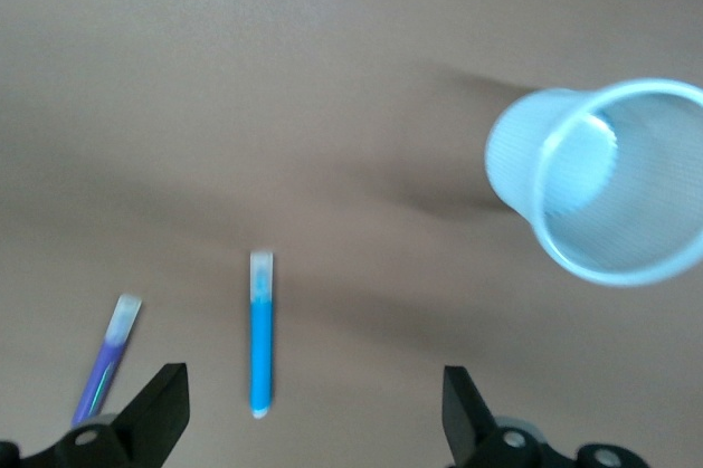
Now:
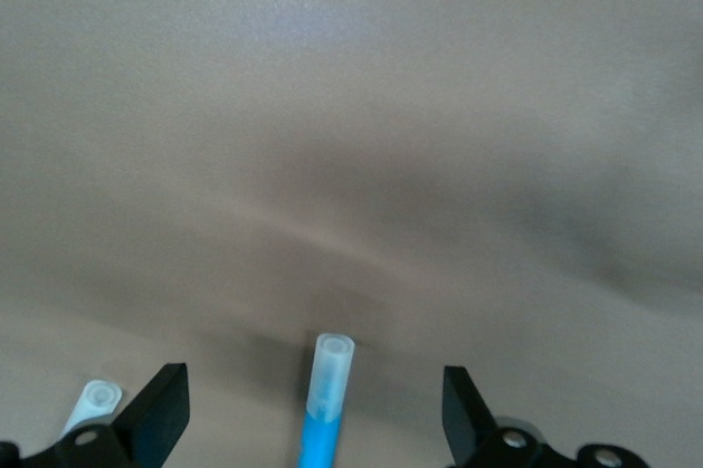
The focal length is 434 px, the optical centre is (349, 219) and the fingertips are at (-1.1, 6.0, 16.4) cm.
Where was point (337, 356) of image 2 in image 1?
[263, 262]
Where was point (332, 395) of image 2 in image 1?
[264, 287]
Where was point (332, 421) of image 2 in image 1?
[266, 304]
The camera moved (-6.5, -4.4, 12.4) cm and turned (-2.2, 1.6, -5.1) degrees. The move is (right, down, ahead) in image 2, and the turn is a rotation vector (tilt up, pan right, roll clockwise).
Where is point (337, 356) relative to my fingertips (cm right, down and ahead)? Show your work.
Match in image 1: (263, 262)
Lens distortion: small
Without the rotation = (263, 262) rotated by (2.2, -1.6, 5.1) degrees = (248, 237)
Parallax in y = 237 - 356 = -119 px
Pixels from centre = 237 - 219 = 18 px
Depth = (focal length × move down - pixels from centre × move ahead) / parallax = (434 × (-4.4) - 18 × 12.4) / (-119) = (-1909.6 - 223.2) / (-119) = -2132.8 / (-119) = 17.9 cm
Right of the camera = (x - centre x) × depth / focal length = (337 - 349) × 17.9 / 434 = -0.5 cm
Down from the camera = (y - centre y) × depth / focal length = (356 - 219) × 17.9 / 434 = 5.7 cm
Offset = (right, down, depth) - fingertips = (-0.5, 5.7, 17.9) - (-1.1, 6.0, 16.4) = (0.6, -0.3, 1.5) cm
Between the fingers? no
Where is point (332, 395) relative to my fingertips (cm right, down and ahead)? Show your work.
Match in image 1: (264, 287)
Lens distortion: small
Without the rotation = (264, 287) rotated by (2.2, -1.6, 5.1) degrees = (247, 262)
Parallax in y = 262 - 395 = -133 px
Pixels from centre = 262 - 219 = 43 px
Depth = (focal length × move down - pixels from centre × move ahead) / parallax = (434 × (-4.4) - 43 × 12.4) / (-133) = (-1909.6 - 533.2) / (-133) = -2442.8 / (-133) = 18.4 cm
Right of the camera = (x - centre x) × depth / focal length = (332 - 349) × 18.4 / 434 = -0.7 cm
Down from the camera = (y - centre y) × depth / focal length = (395 - 219) × 18.4 / 434 = 7.5 cm
Offset = (right, down, depth) - fingertips = (-0.7, 7.5, 18.4) - (-1.1, 6.0, 16.4) = (0.4, 1.5, 2.0) cm
Between the fingers? no
